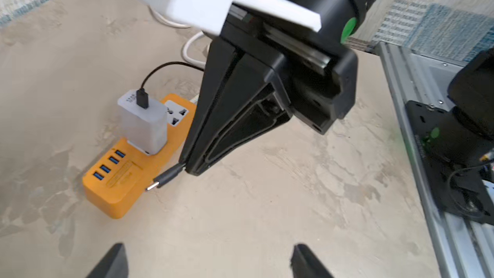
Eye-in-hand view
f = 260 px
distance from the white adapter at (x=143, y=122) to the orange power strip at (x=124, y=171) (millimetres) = 53
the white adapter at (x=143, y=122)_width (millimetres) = 55
